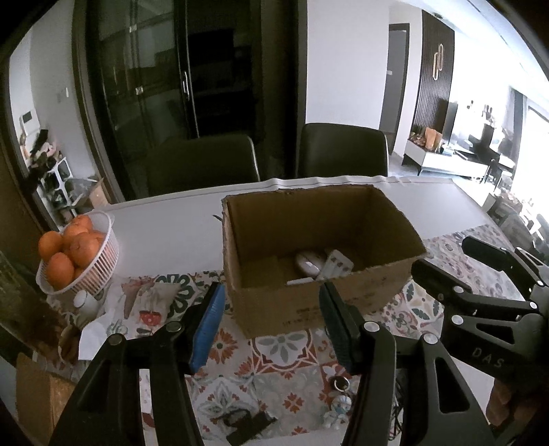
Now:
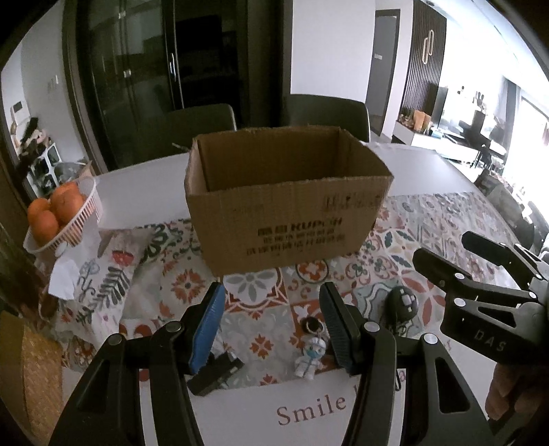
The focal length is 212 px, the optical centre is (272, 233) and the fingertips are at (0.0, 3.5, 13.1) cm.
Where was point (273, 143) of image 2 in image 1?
[305, 203]
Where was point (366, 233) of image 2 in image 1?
[393, 294]
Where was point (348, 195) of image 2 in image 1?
[384, 276]
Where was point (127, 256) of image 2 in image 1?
[154, 316]
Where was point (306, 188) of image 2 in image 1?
[349, 279]
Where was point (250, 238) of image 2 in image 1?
[283, 309]
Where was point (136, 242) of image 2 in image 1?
[162, 299]
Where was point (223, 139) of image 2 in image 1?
[254, 199]
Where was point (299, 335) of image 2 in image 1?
[327, 391]
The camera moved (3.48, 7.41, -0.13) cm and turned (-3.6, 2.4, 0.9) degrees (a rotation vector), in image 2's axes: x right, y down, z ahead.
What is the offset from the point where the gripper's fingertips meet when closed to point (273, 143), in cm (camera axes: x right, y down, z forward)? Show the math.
In image 1: (305, 203)
Lens distortion: too large to triangulate
Depth ≈ 30.0 cm
Right of the camera ≈ 0.2 cm
Down from the camera ≈ -13.6 cm
From the fingertips = (right, down, depth) − fingertips = (0.2, -13.6, 30.0) − (0.0, 3.5, 13.1) = (0.2, -17.1, 16.9) cm
Between the fingers? no
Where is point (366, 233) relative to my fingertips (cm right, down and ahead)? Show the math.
In image 1: (393, 294)
Lens distortion: too large to triangulate
Depth ≈ 28.0 cm
Right of the camera ≈ 13.4 cm
Down from the camera ≈ 0.0 cm
From the fingertips = (right, down, depth) − fingertips = (13.4, 0.0, 28.0) − (0.0, 3.5, 13.1) = (13.4, -3.5, 14.9) cm
Between the fingers? no
